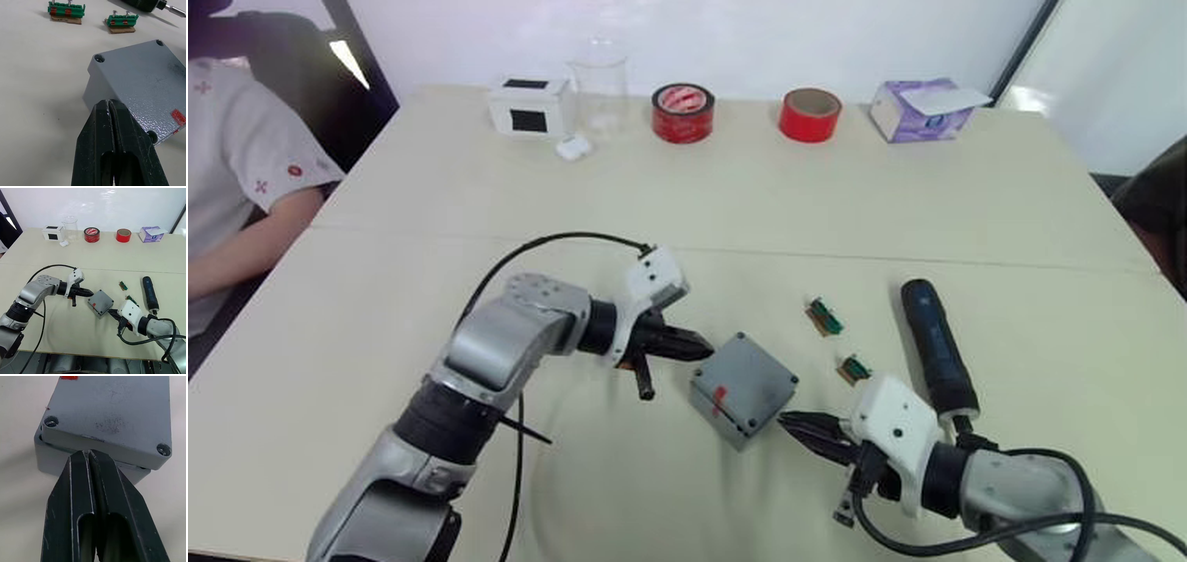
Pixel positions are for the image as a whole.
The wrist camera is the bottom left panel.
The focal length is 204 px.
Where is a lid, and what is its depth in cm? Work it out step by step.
Position in the image: (113, 415)
Edge pixels: (54, 392), (170, 421)
Size in the image = sqrt((170 - 54)^2 + (421 - 392)^2) = 120 px
Real size: about 6.7 cm
Distance from the camera = focal length * real size / size in the image = 204 * 6.7 / 120 = 11.4 cm
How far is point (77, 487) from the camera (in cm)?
6.8
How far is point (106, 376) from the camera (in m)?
0.127
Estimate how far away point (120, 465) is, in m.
0.115
